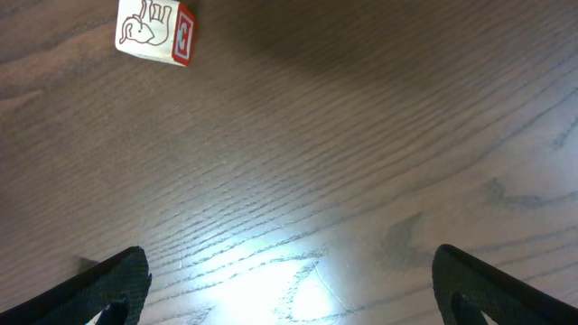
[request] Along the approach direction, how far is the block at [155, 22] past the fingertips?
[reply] ~9.4 cm
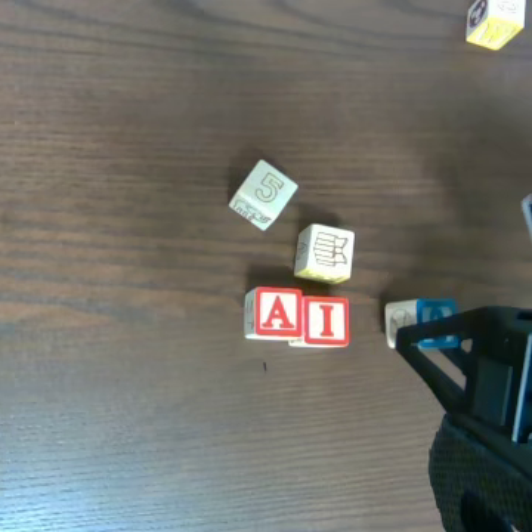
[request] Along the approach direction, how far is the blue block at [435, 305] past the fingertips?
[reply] ~18.9 cm
